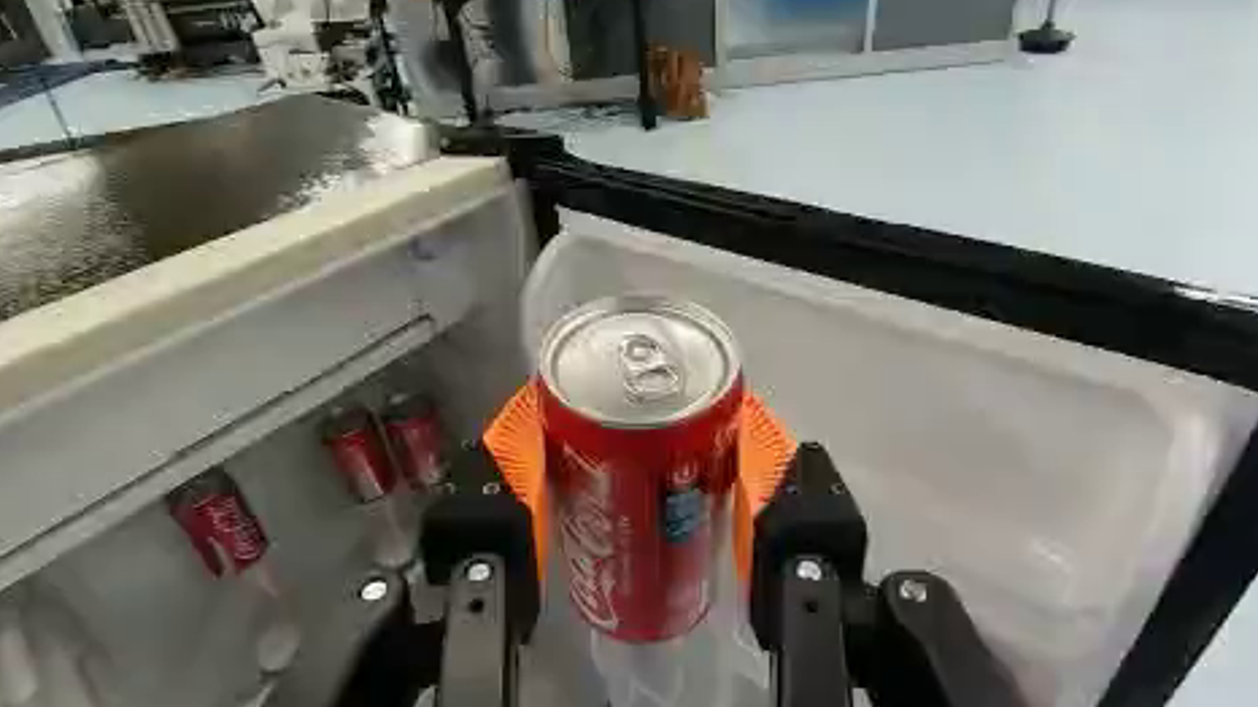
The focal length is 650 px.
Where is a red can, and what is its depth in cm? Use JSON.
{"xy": [349, 433], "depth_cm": 68.3}
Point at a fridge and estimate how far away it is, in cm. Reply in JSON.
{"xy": [9, 360], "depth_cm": 28.9}
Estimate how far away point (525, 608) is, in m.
0.131
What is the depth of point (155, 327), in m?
0.332
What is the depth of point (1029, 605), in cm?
35.7
